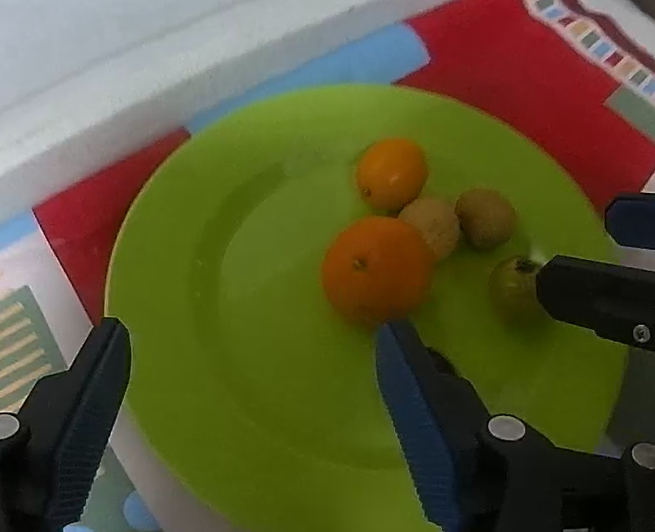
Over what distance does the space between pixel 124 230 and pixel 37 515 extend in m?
0.156

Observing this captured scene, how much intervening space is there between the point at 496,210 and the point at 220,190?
0.122 m

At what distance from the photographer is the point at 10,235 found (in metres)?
0.202

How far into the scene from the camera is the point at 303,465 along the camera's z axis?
0.552 ft

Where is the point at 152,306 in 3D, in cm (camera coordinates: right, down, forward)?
(-6.7, 1.7, 18.9)

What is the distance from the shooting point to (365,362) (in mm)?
197

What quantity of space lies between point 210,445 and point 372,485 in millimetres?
57

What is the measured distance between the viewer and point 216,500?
153 mm

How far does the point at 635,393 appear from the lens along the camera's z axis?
19.7cm

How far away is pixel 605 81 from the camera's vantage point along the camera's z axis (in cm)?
30.9

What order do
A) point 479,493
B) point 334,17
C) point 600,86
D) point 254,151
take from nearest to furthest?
point 479,493 < point 254,151 < point 334,17 < point 600,86

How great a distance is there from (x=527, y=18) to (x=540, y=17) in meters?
0.017

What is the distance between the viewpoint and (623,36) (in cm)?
34.5

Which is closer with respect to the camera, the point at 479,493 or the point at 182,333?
the point at 479,493

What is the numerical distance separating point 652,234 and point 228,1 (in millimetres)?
211

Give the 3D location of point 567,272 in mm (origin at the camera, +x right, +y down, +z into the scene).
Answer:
(65, 3, 128)

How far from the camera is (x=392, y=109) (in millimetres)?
252

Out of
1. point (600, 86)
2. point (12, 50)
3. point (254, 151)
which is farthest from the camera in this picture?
point (600, 86)

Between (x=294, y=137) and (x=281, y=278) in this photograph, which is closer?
(x=281, y=278)

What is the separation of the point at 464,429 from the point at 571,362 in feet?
0.430

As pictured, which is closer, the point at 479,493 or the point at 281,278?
the point at 479,493

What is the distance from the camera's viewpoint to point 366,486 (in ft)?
0.543

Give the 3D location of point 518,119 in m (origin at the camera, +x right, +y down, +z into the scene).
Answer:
(0.113, -0.081, 0.276)
